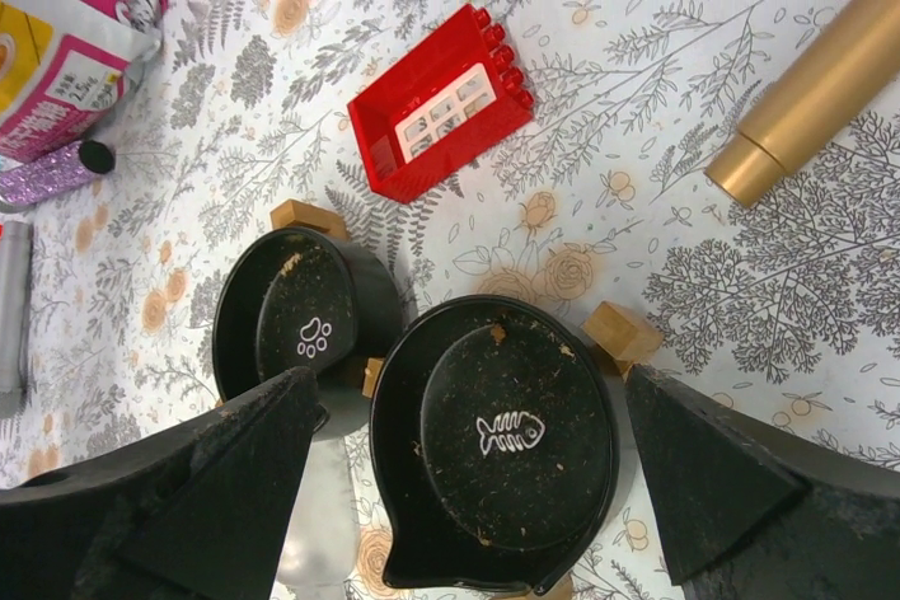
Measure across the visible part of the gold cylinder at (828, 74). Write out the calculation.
Physical size: about 3.1 cm
Edge pixels: (806, 51), (862, 110)
Size in the image = sqrt((862 - 806)^2 + (110 - 51)^2) = 81 px
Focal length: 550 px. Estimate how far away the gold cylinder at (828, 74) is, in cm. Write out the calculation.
Depth = focal length * physical size / size in the image = 550 * 3.1 / 81 = 21.0 cm
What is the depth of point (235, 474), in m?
0.101
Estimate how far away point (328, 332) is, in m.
0.338
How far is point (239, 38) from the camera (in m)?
0.468
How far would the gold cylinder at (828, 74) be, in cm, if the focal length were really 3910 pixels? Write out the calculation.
Depth = focal length * physical size / size in the image = 3910 * 3.1 / 81 = 149.6 cm
